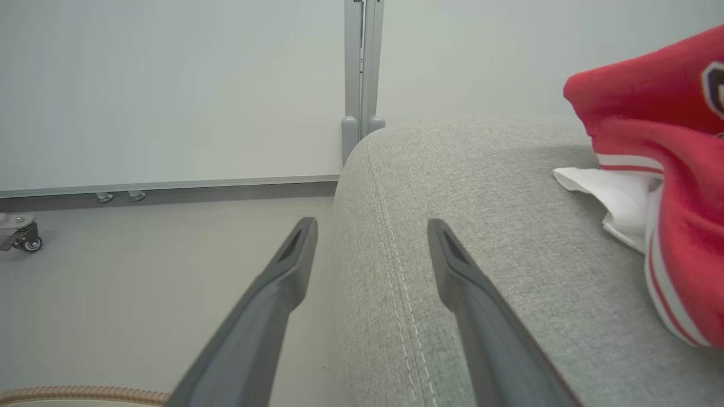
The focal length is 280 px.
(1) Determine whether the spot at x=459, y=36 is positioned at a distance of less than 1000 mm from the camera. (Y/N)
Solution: Y.
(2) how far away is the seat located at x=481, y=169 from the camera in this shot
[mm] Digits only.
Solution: 221
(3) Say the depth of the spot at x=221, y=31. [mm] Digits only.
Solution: 528
